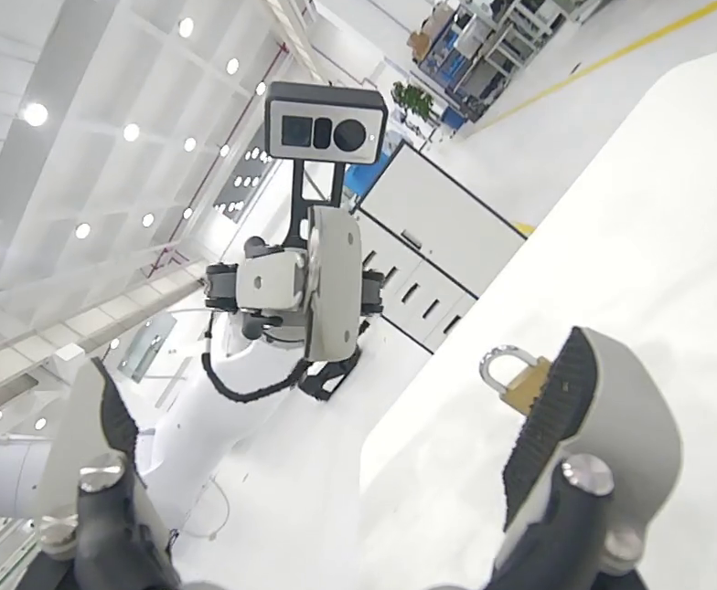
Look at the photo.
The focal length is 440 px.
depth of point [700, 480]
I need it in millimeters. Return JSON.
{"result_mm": 200}

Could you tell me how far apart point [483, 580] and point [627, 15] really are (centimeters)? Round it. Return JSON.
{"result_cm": 432}

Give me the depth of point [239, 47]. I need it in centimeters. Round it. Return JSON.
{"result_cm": 560}

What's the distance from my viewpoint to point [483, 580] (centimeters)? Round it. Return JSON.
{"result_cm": 27}

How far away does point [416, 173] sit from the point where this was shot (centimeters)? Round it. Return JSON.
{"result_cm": 213}

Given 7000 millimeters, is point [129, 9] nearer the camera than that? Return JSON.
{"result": true}

